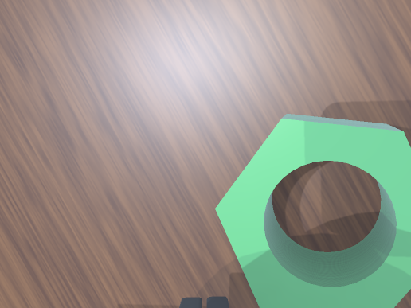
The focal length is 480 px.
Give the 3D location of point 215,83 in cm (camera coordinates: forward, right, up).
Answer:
(11.3, 0.2, 1.7)

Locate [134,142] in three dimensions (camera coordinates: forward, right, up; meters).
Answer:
(0.119, -0.018, 0.003)

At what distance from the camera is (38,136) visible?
125 millimetres

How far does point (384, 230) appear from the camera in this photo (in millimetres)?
99

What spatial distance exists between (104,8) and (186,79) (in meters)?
0.026

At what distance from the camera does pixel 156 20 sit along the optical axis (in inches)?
4.49

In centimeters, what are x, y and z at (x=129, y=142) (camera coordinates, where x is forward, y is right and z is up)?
(11.9, -1.9, 0.3)

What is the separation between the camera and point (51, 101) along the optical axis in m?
0.123

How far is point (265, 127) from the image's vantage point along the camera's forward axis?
0.367 feet

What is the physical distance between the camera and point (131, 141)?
0.392 ft

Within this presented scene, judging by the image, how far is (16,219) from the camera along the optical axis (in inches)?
5.08

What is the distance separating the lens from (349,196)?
110 millimetres

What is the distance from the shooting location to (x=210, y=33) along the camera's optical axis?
112 millimetres
